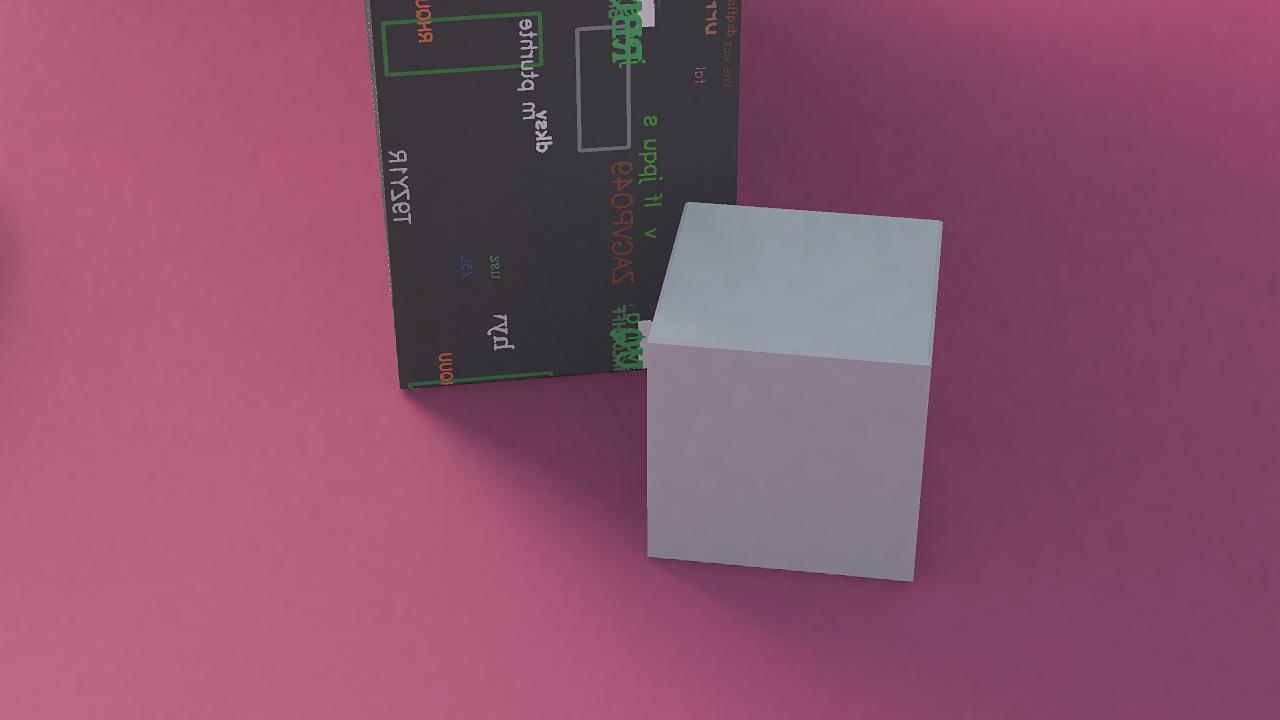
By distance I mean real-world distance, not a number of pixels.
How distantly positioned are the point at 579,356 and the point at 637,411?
0.01 meters

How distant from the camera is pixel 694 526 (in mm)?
299

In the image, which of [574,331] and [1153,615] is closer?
[1153,615]

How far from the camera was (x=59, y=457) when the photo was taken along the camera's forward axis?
32.3 cm

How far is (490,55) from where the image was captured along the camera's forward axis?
308 millimetres

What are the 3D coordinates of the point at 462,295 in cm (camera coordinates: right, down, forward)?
(-2.6, -1.0, 32.9)

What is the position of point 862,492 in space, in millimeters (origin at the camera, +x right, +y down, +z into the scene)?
(29, 17, 291)

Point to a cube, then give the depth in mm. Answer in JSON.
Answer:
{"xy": [791, 390], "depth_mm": 284}

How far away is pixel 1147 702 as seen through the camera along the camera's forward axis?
0.28 m

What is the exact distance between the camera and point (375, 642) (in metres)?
0.29

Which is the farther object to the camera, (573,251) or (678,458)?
(573,251)

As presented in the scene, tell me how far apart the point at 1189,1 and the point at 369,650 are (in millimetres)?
248

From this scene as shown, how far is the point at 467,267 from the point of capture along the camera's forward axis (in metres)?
0.33

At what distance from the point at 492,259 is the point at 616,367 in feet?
0.09

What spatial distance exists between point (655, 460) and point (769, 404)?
18 millimetres

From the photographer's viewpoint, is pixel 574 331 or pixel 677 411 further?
pixel 574 331

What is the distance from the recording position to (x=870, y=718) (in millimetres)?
277

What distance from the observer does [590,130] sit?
31.7 centimetres
